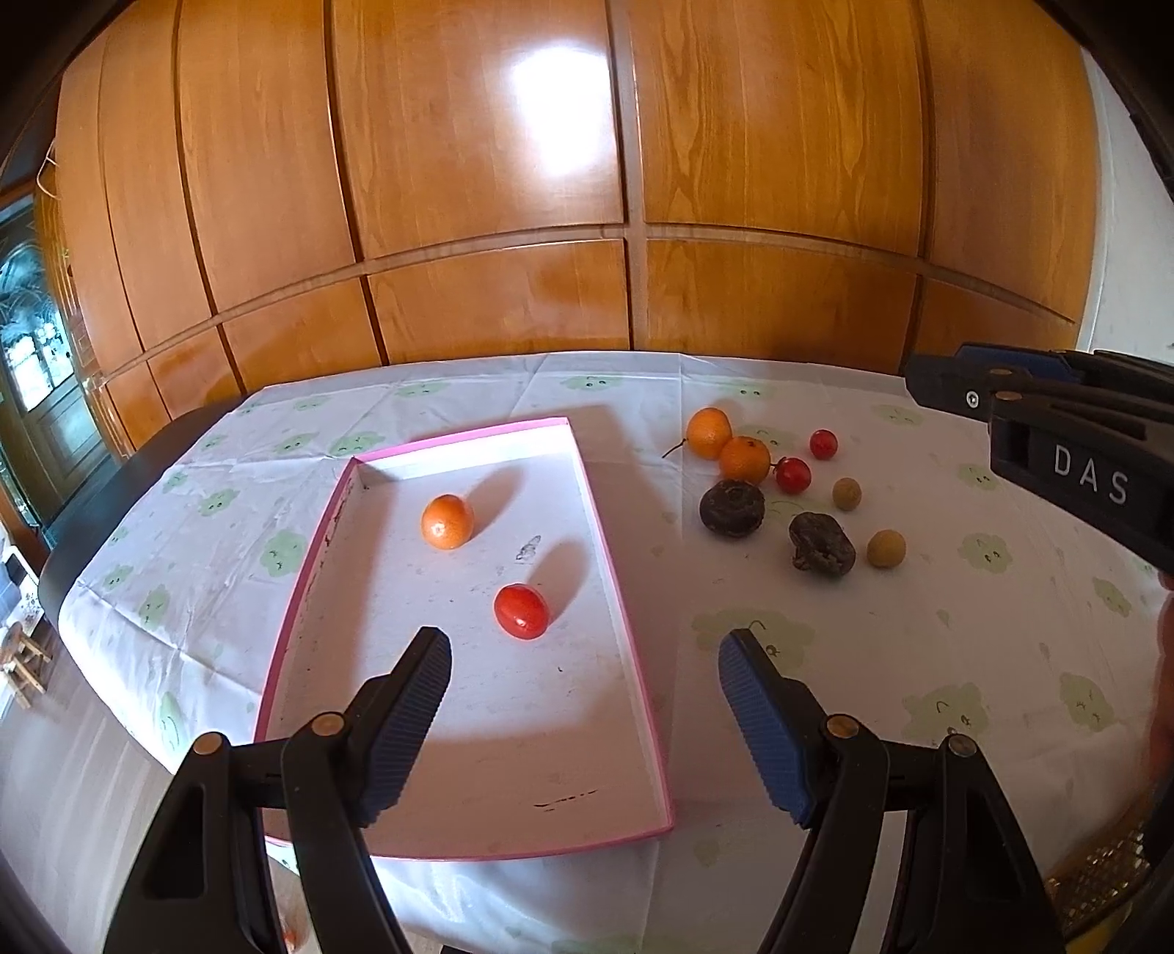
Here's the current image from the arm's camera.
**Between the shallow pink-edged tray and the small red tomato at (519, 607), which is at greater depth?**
The small red tomato

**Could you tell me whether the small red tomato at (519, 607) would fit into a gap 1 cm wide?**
Nope

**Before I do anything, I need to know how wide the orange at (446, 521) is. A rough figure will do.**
3 cm

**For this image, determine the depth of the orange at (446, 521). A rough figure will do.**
27 cm

